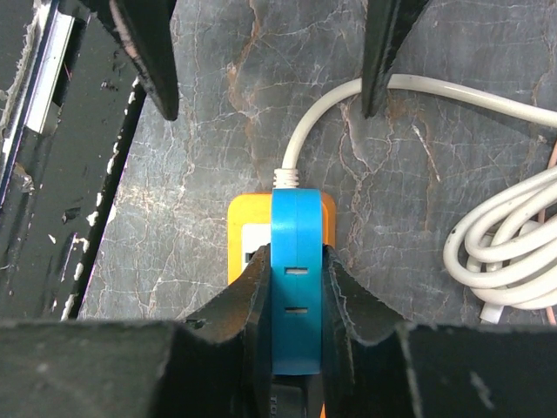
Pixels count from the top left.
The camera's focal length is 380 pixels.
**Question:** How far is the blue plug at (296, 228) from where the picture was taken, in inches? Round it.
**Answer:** 5

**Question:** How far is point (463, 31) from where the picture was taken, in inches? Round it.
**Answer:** 7

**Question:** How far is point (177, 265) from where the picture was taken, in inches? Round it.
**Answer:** 9

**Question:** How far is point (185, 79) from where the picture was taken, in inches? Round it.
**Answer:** 8

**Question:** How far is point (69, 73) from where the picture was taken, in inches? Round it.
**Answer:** 9

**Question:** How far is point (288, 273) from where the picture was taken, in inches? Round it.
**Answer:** 5

